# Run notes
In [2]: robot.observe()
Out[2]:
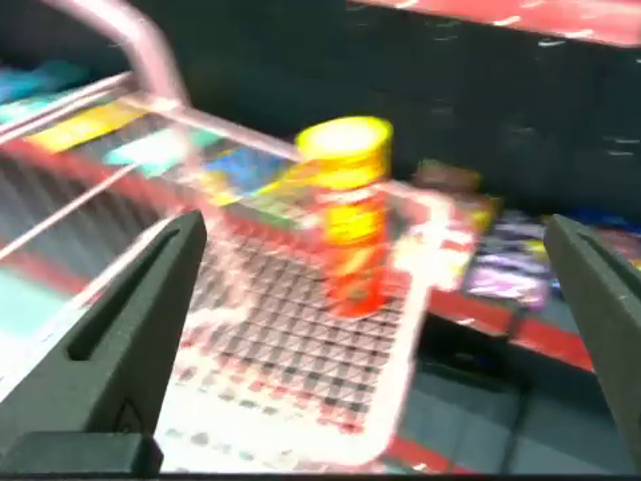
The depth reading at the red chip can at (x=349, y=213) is 41.1 centimetres.
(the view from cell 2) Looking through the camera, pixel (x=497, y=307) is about 63.2 centimetres away.
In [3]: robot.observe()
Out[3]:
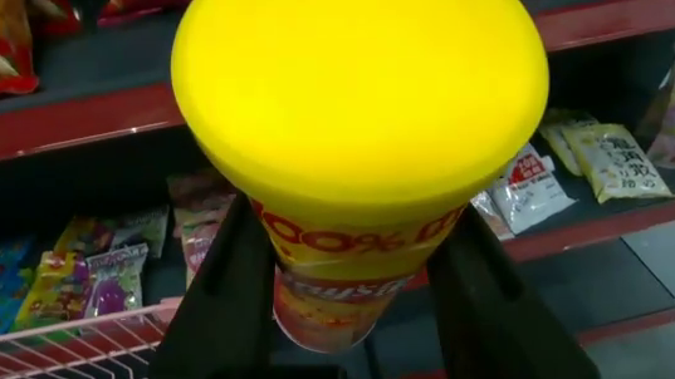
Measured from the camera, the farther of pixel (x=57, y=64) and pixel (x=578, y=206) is pixel (x=578, y=206).
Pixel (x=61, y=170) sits 76.0 centimetres from the camera.
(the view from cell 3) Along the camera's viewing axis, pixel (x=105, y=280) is 68.3 centimetres out.
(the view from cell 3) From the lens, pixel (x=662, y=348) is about 107.1 centimetres away.
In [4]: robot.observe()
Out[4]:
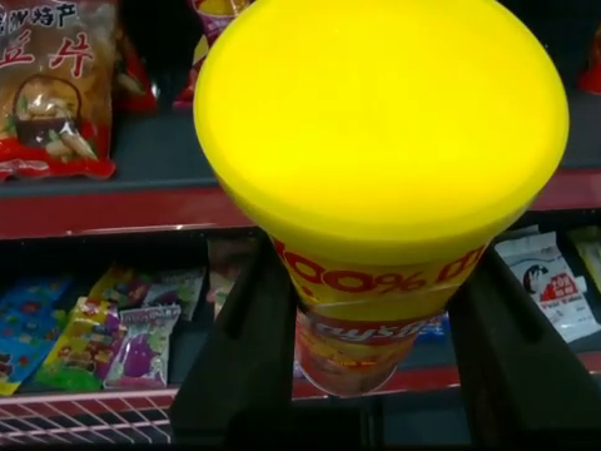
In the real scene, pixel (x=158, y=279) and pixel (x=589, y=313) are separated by 85.0 centimetres, point to point.
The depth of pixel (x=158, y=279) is 86.5 centimetres.
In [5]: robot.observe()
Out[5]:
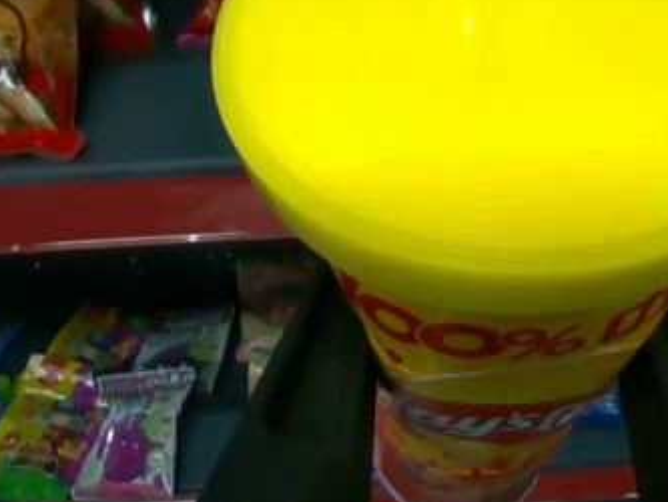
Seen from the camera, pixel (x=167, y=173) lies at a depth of 40.7 centimetres.
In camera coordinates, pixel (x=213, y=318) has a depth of 87.0 centimetres.
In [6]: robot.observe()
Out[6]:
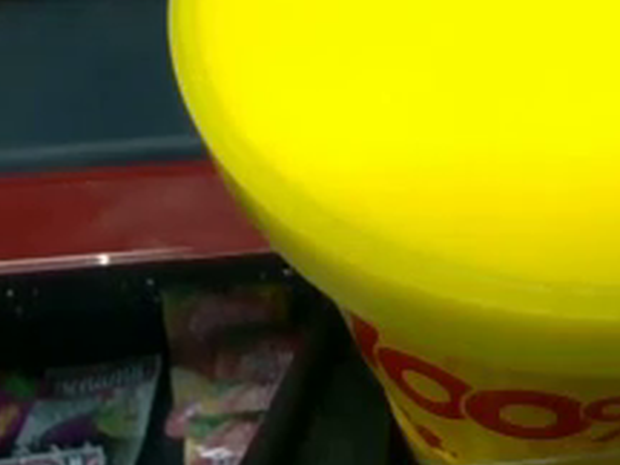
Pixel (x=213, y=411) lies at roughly 77.6 centimetres from the camera.
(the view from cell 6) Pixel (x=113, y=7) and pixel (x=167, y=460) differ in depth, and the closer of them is pixel (x=113, y=7).
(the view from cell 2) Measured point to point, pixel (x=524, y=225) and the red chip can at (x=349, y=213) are 49.6 centimetres apart.
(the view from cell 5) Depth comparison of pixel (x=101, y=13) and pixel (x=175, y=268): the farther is pixel (x=175, y=268).
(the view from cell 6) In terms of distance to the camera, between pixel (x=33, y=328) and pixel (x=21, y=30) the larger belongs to pixel (x=33, y=328).
